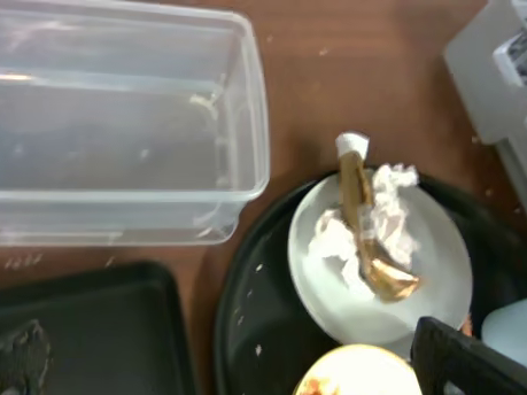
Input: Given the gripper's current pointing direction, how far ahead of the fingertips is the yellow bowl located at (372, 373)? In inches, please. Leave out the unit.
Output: 5.5
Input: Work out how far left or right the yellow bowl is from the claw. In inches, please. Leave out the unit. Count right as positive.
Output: 4.4
